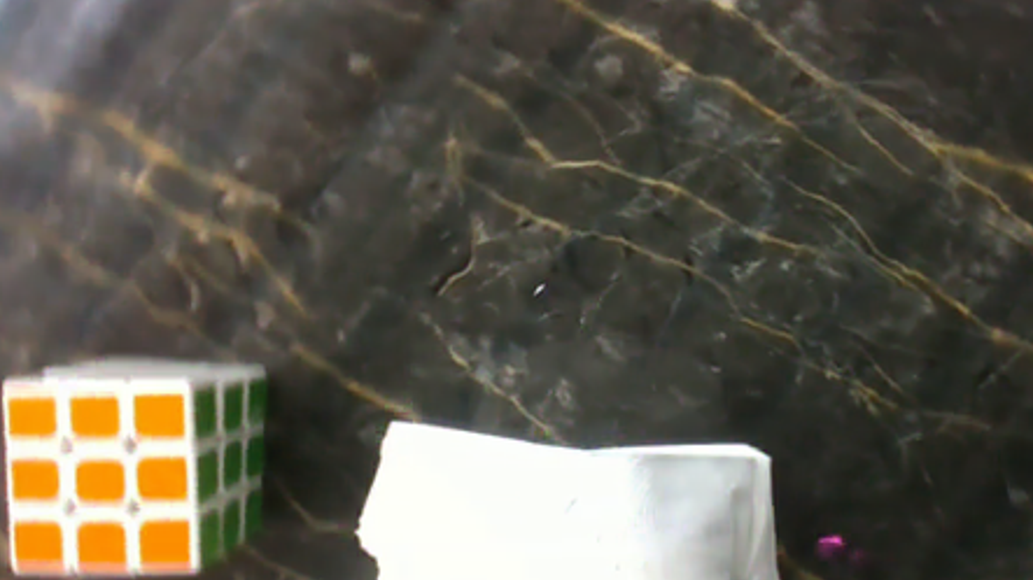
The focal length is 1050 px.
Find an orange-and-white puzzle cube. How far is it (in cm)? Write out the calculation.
Position in the image: (129, 432)
Edge pixels: (8, 467), (262, 467)
Apparent span = 262 - 8 = 254 px
True span: about 7.0 cm
Depth = focal length * true span / apparent span = 1050 * 7.0 / 254 = 28.9 cm
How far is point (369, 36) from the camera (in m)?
0.326
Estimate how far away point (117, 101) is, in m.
0.326
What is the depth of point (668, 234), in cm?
33.4
